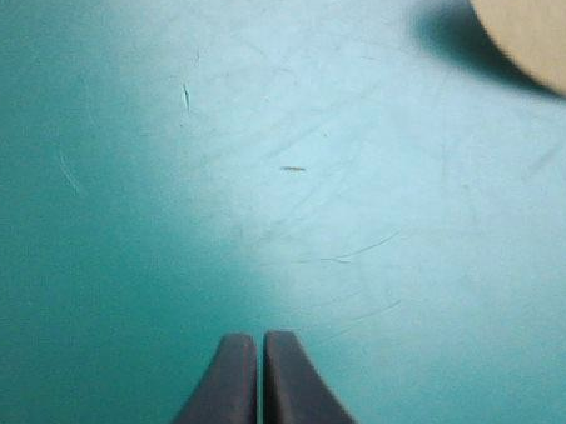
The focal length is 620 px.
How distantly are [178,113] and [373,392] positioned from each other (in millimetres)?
129

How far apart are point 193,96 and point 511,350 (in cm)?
15.5

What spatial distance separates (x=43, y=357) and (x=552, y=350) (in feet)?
0.628

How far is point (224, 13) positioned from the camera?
0.776 ft

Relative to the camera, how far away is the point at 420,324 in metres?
0.239

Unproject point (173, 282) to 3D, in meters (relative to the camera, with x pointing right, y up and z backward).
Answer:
(-0.041, -0.026, -0.229)

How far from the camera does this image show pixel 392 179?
0.240m

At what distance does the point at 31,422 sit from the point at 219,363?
0.154 meters

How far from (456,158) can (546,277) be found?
5.7 centimetres

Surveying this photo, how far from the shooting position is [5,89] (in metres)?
0.227

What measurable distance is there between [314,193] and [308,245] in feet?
0.066

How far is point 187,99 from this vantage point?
9.20 inches

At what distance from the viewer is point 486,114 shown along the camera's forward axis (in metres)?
0.246

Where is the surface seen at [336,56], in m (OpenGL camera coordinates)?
(0.020, 0.060, -0.240)

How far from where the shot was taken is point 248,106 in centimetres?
23.6

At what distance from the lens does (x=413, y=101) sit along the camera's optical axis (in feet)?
0.796

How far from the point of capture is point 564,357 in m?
0.244

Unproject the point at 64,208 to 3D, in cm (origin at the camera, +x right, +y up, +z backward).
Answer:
(-8.1, 0.1, -22.7)
